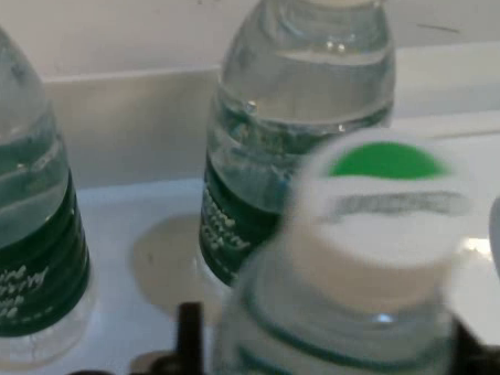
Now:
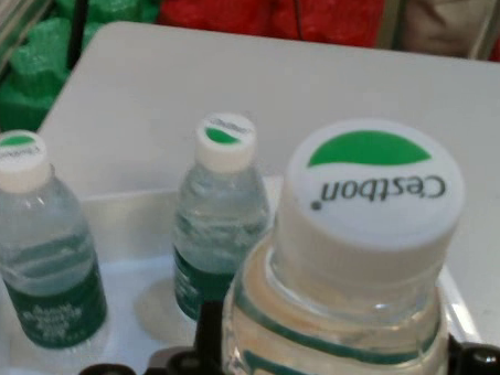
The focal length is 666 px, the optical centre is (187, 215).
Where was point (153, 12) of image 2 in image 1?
out of view
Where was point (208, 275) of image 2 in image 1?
[266, 214]
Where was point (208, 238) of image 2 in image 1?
[278, 150]
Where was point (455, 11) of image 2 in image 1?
out of view
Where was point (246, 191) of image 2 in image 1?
[364, 56]
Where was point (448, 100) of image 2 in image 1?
out of view
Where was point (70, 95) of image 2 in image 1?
out of view
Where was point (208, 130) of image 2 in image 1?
out of view
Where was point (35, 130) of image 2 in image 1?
out of view
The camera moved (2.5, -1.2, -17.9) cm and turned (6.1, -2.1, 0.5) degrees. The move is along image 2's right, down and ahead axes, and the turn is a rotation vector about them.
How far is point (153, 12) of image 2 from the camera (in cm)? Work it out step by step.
In image 1: out of view, so can't triangulate
Depth by eye ≈ 88.7 cm
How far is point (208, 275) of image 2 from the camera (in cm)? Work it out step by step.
In image 1: (266, 214)
Lens distortion: small
Without the rotation = (266, 214) rotated by (-6.1, 2.1, -0.5) degrees = (292, 285)
Parallax in x = 292 - 208 = 84 px
Pixels from centre = 292 - 187 = 105 px
Depth = (focal length * move right - pixels from centre * move ahead) / parallax = (666 * 2.5 - 105 * (-17.9)) / 84 = (1665 - (-1879.5)) / 84 = 3544.5 / 84 = 42.2 cm
